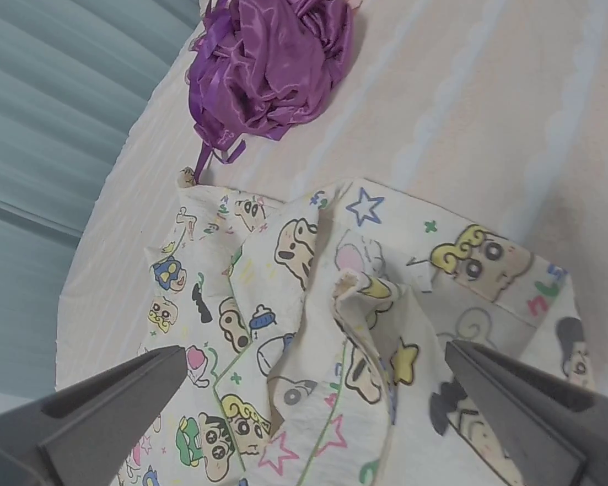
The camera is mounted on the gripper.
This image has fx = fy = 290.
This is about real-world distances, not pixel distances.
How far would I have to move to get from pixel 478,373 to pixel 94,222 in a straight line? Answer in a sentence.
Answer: The distance is about 1.168 metres.
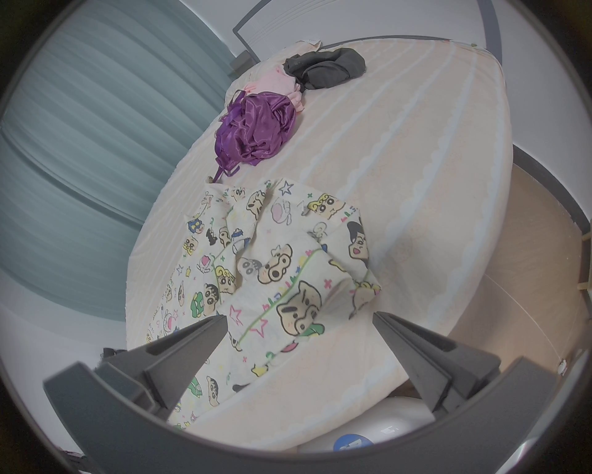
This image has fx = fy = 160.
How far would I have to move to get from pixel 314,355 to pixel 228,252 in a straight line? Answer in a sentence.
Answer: The distance is about 0.180 metres.
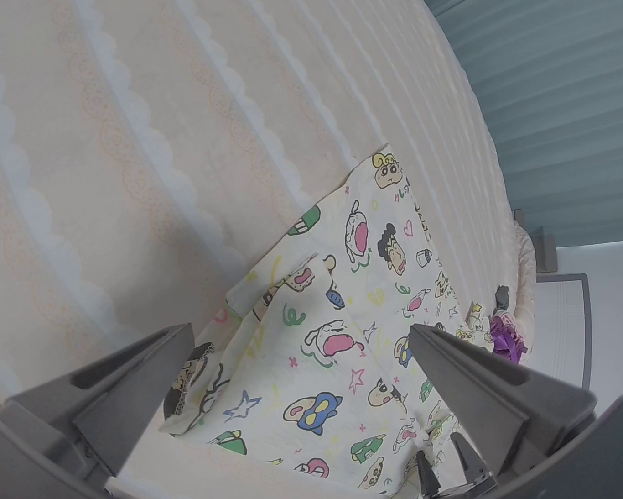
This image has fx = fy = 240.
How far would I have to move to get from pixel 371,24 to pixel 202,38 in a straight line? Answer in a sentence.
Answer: The distance is about 0.330 metres.
